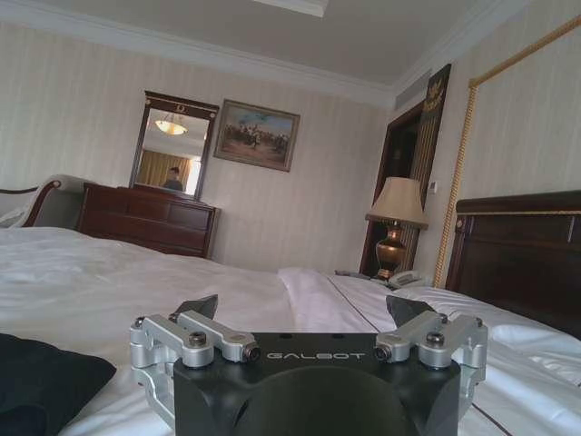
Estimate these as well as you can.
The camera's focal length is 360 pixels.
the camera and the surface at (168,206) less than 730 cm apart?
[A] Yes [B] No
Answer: A
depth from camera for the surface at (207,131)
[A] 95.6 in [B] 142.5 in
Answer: B
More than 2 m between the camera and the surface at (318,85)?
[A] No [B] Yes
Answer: B
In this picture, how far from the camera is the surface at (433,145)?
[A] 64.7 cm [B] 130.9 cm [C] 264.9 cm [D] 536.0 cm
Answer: C
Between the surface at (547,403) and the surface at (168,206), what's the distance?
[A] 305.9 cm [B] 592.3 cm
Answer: A
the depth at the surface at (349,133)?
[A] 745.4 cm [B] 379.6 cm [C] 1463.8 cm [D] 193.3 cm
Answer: B
